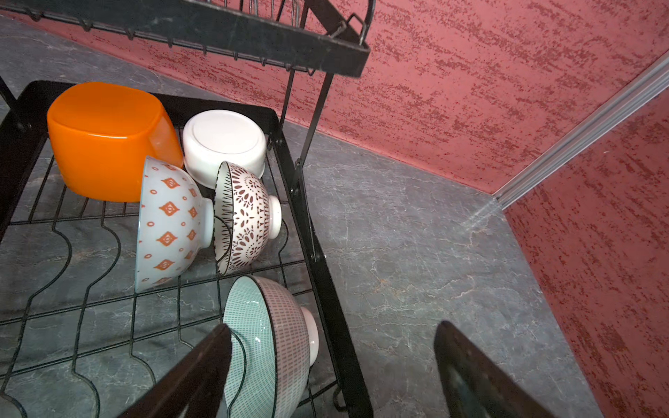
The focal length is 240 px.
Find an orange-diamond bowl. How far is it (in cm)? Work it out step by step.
Location: (170, 224)
Endpoints: (138, 224), (213, 230)
Apparent size = √((213 − 138)² + (230 − 224)²) = 75 px
True size ≈ 6.2 cm
Distance from the camera = focal length × true size ÷ apparent size = 240 × 6.2 ÷ 75 = 19.8 cm
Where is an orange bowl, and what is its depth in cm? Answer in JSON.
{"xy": [105, 141], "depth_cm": 22.3}
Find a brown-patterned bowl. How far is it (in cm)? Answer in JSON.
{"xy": [246, 217], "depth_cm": 21.4}
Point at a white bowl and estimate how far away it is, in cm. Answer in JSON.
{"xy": [224, 141], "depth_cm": 30.1}
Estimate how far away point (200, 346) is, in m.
0.080
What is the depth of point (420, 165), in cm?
60.5
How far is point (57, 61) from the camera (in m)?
0.387
